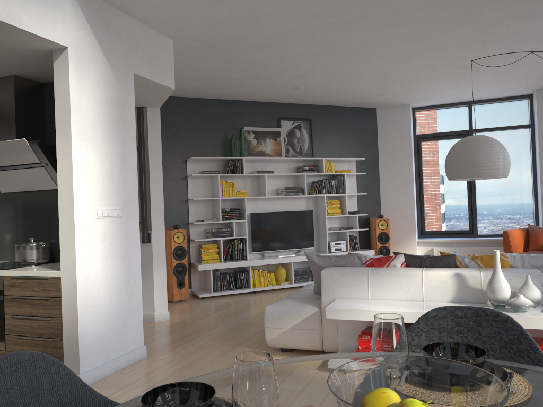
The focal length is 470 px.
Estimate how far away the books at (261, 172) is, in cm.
739.9
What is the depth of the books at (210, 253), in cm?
705.2
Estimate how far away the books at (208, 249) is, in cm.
705.4
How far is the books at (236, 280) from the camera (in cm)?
709.5
